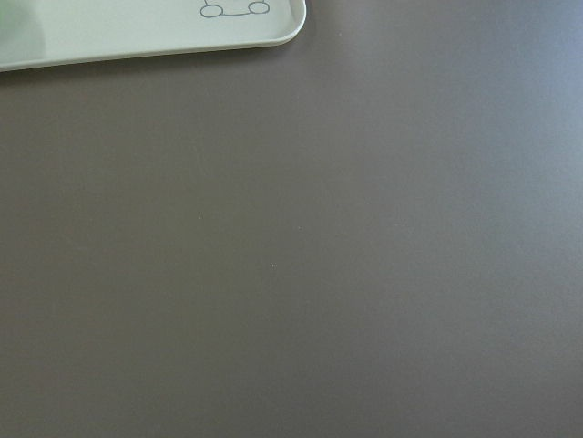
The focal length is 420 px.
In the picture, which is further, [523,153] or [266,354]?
[523,153]

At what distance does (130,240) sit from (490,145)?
0.324 m

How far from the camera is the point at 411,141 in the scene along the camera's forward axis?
37.7cm

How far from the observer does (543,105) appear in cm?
41.0

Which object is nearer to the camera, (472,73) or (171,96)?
(171,96)

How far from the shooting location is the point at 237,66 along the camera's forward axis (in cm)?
36.0

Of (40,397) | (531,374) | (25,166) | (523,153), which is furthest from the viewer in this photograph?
(523,153)

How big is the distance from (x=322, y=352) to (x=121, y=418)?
0.494ft

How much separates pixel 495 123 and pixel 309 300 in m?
0.242

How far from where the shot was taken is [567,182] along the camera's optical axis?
0.398 m

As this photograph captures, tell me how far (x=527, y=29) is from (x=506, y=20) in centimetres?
2.4

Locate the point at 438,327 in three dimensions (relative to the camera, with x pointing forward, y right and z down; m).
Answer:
(0.349, 0.121, 0.087)

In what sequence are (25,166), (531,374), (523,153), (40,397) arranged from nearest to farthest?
(40,397), (25,166), (531,374), (523,153)

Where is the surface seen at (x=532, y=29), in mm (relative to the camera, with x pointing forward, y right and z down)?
(425, 242, -193)

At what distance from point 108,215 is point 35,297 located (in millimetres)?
76

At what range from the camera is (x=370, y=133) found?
14.59 inches

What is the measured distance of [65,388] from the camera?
0.957ft

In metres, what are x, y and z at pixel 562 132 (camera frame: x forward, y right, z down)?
(0.408, 0.261, -0.086)

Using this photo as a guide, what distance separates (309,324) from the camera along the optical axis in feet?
1.083

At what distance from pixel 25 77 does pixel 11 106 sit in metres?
0.026

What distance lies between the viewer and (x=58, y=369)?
29.3cm

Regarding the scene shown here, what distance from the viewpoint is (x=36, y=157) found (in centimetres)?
31.7

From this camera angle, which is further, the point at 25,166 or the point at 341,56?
the point at 341,56
